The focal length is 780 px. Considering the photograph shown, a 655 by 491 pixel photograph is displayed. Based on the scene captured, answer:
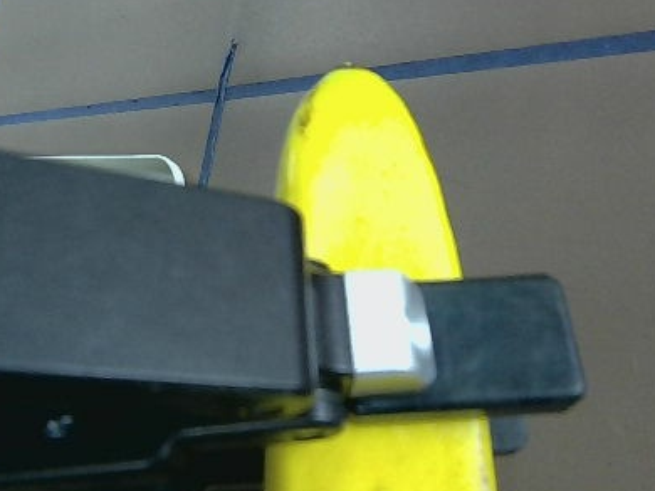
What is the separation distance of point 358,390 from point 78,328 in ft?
0.121

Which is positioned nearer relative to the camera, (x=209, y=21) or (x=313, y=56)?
(x=313, y=56)

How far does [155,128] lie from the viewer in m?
0.569

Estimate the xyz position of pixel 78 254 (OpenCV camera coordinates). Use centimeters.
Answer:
(-2.8, 0.1, 8.7)

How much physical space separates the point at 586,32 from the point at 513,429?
0.945 ft

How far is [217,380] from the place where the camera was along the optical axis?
0.089m

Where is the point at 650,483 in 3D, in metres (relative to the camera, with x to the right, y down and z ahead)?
(0.125, 0.092, 0.311)

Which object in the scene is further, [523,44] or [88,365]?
[523,44]

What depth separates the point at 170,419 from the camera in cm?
10.0

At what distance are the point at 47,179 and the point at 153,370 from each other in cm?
2.5

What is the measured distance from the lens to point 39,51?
0.714m

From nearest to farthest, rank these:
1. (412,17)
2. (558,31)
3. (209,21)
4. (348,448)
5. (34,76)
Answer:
1. (348,448)
2. (558,31)
3. (412,17)
4. (209,21)
5. (34,76)

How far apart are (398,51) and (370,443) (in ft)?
1.174

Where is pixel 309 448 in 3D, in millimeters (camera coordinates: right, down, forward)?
(-2, 28, 108)

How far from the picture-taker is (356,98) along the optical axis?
0.131 metres

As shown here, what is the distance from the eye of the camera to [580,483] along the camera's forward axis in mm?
328

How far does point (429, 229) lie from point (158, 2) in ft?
1.768

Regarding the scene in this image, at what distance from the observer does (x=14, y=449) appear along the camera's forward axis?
0.109 metres

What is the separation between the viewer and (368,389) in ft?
0.334

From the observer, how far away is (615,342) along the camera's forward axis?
33.0cm

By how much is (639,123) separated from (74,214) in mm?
307

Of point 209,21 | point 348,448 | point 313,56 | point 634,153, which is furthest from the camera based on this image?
point 209,21
